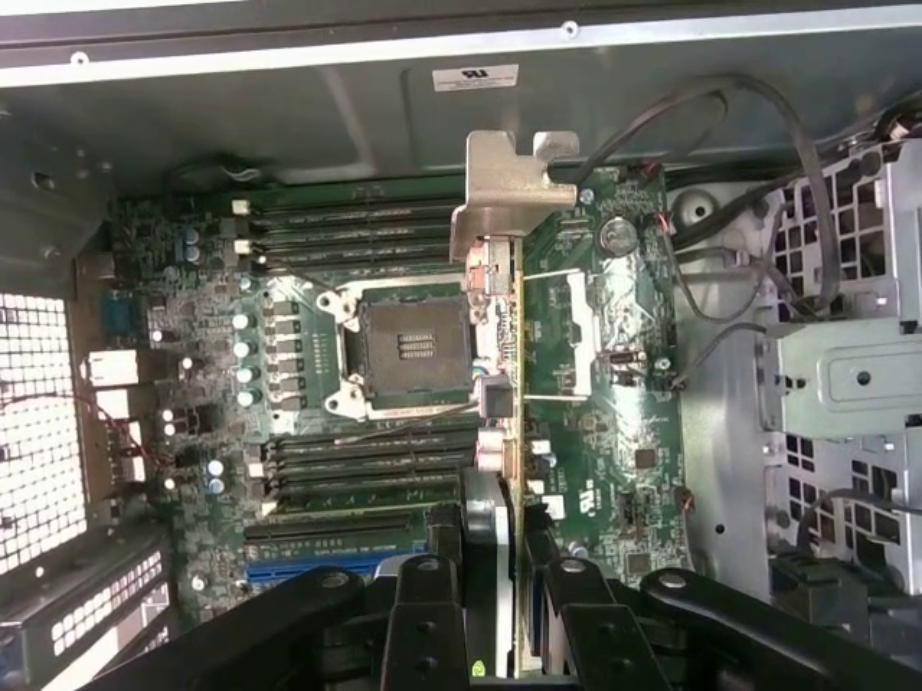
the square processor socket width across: 6 centimetres.
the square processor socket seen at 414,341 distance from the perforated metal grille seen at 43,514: 18 centimetres.
